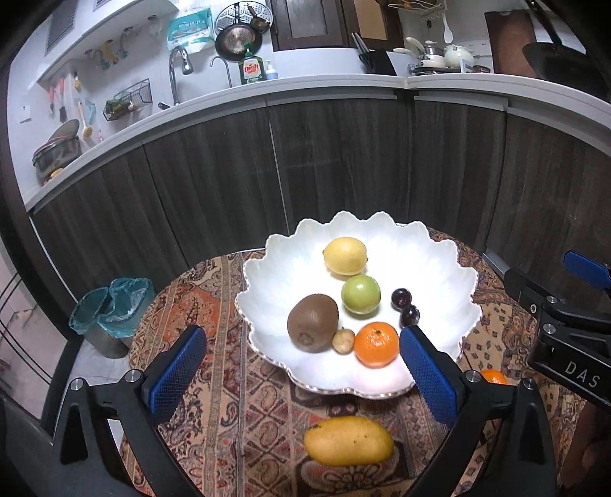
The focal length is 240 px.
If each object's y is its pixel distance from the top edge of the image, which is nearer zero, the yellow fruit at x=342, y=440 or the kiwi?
the kiwi
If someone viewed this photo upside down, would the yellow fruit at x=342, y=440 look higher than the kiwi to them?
yes
